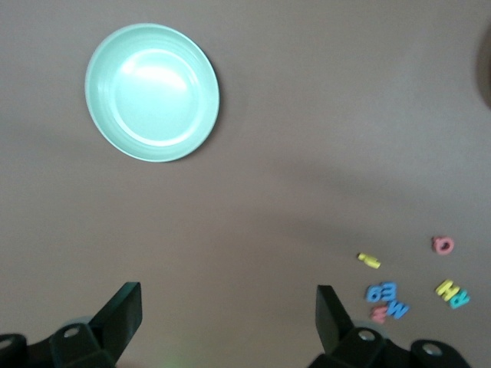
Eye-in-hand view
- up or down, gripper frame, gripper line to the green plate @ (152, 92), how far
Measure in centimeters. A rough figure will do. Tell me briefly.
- 18 cm up in the tool frame.
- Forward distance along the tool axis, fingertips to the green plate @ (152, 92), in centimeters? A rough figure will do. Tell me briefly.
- 32 cm forward.
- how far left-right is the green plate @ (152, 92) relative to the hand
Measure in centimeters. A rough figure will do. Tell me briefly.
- Close to 14 cm to the left.
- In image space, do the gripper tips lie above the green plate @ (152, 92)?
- No.
